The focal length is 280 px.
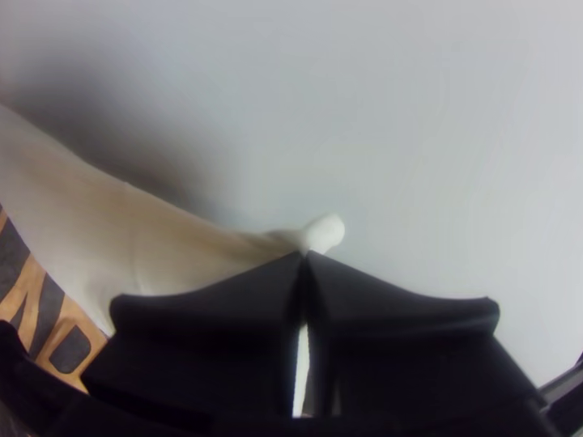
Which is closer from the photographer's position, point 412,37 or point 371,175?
point 412,37

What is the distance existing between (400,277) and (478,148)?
141 mm

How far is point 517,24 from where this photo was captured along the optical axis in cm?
12.1

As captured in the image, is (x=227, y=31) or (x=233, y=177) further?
(x=233, y=177)

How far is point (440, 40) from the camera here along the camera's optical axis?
149mm

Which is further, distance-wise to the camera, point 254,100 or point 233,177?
point 233,177

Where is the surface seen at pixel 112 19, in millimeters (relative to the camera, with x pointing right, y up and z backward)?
(-183, 186, -177)

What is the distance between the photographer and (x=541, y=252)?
210mm

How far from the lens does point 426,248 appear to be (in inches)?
9.21

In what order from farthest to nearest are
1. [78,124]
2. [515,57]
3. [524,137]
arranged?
[78,124]
[524,137]
[515,57]

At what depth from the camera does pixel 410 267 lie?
24.6 centimetres

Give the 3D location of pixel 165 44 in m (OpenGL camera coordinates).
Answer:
(-0.112, 0.144, -0.186)

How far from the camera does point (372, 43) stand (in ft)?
0.531

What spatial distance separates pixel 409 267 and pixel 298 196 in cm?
12.6

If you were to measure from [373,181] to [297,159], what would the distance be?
0.064 meters

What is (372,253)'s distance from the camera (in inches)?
9.68

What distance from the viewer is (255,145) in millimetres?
218

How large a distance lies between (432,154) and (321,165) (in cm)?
9.0

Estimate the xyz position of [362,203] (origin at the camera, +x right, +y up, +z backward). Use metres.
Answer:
(0.058, 0.012, -0.225)

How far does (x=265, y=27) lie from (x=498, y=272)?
319 millimetres

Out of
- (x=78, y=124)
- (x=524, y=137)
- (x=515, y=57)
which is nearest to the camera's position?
(x=515, y=57)

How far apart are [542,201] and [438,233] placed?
4.69 inches

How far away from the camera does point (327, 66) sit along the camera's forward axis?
177 mm
